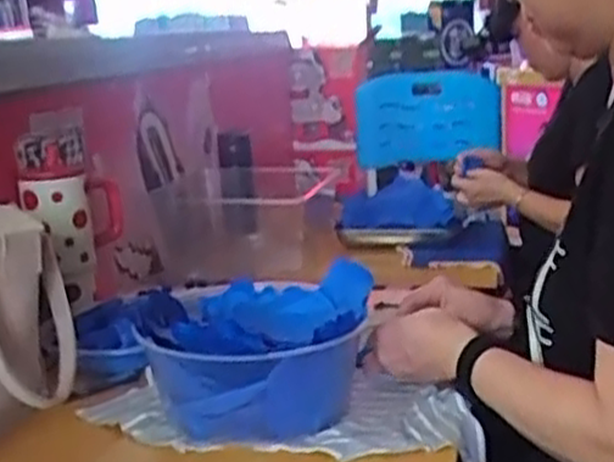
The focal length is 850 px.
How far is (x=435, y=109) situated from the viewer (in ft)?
8.03

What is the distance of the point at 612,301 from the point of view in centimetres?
70.5

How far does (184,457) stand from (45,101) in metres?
0.63

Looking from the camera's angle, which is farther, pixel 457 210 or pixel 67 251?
pixel 457 210

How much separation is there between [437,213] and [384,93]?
86.8 centimetres

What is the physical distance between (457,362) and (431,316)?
54mm

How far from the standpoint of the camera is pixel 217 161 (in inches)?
75.78

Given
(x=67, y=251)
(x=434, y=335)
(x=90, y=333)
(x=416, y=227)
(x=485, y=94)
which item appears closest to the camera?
(x=434, y=335)

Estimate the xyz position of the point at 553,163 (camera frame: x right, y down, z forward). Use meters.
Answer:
(0.433, -0.118, 1.488)

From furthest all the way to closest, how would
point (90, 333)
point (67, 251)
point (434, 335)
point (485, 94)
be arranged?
point (485, 94) > point (67, 251) > point (90, 333) > point (434, 335)

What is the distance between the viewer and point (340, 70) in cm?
255.2

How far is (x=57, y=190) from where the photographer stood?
1.11m

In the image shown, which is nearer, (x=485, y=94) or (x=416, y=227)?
(x=416, y=227)

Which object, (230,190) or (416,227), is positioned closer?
(416,227)

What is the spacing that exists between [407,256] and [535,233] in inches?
10.51

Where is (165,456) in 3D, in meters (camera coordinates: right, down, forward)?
(-0.130, 0.207, 0.785)

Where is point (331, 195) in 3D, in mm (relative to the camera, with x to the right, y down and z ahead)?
(52, -73, 1767)

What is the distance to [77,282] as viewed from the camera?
1.15 meters

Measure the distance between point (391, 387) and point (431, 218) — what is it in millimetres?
785

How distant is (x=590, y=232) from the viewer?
2.312 ft

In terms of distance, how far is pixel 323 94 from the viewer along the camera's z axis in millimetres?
2596

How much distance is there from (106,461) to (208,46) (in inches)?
52.87

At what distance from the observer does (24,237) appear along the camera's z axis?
0.80m
